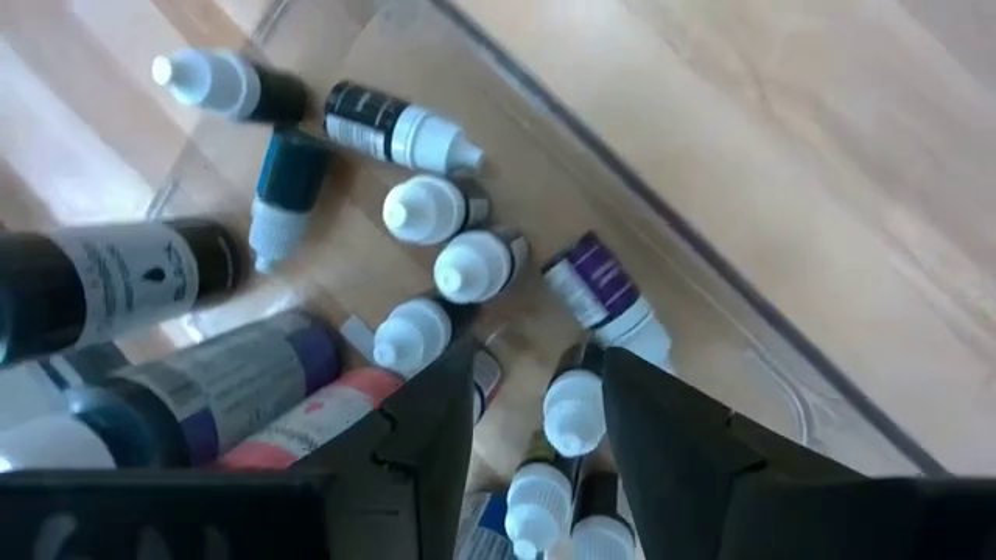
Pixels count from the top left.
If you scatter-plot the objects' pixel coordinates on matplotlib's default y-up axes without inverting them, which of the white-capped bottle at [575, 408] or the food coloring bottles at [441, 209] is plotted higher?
the white-capped bottle

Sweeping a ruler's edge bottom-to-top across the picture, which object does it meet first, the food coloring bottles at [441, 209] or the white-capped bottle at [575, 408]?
the white-capped bottle

